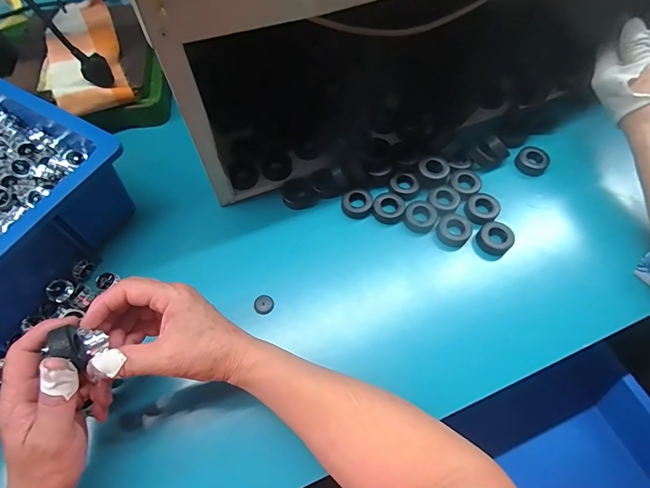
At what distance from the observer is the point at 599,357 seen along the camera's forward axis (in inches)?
23.17

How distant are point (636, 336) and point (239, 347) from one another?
0.597 metres

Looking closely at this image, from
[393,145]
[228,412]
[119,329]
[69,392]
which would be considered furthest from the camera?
[393,145]

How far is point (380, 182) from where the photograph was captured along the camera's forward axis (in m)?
0.474

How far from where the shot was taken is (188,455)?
13.43 inches

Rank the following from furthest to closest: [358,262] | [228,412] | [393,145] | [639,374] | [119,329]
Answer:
[639,374] > [358,262] > [393,145] > [228,412] > [119,329]

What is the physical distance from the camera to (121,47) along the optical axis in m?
0.526

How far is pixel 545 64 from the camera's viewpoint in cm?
53.1

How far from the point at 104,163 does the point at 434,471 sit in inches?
15.84

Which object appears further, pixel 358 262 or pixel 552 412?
pixel 552 412

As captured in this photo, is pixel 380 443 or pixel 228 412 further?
pixel 228 412

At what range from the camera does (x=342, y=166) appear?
453mm

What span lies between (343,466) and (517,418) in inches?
18.25

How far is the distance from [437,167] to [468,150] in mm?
55

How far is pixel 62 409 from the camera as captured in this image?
0.853ft

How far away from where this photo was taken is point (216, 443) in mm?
347

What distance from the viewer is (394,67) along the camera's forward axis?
0.512 meters

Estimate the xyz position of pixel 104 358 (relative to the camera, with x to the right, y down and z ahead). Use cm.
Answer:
(-17.0, 8.8, 27.8)

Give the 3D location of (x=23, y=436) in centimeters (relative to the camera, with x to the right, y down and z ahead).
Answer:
(-21.4, 13.7, 25.3)

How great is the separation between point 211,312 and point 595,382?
60.8cm

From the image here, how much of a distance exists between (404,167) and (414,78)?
0.427 ft

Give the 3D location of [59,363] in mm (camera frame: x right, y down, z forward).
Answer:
(-192, 86, 259)

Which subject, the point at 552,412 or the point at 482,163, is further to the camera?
the point at 552,412
